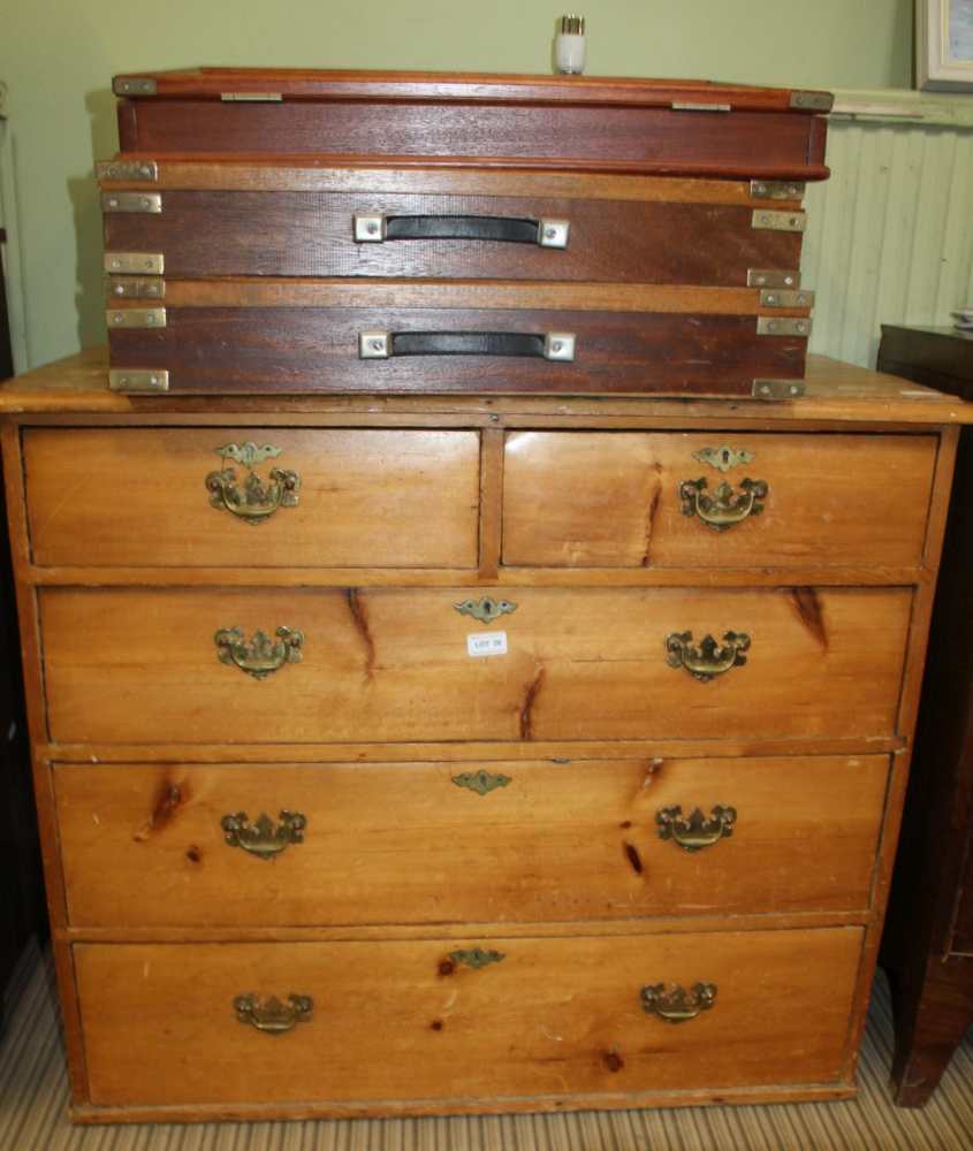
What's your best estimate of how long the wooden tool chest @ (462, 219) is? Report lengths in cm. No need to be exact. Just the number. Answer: 70
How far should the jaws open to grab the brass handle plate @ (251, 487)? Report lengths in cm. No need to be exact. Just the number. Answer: 10
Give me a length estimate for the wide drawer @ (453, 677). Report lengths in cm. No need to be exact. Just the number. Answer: 94
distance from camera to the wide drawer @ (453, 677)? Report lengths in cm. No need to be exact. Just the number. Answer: 177
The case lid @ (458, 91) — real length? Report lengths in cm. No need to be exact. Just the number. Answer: 72
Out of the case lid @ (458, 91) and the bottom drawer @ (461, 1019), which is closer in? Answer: case lid
